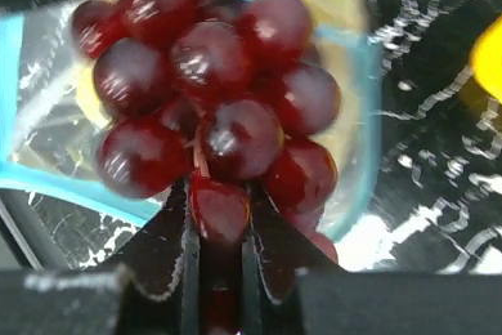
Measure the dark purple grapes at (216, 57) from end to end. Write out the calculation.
Physical size: about 1.9 cm
Edge pixels: (173, 76), (245, 45)
Size in the image = sqrt((245 - 173)^2 + (76 - 45)^2) = 78 px
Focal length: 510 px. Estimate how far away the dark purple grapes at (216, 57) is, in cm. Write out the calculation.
Distance = focal length * physical size / size in the image = 510 * 1.9 / 78 = 12.4 cm
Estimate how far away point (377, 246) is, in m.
0.330
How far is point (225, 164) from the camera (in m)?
0.113
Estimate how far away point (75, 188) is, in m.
0.188
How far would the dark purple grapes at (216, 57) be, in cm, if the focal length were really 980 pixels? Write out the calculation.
Distance = focal length * physical size / size in the image = 980 * 1.9 / 78 = 23.9 cm
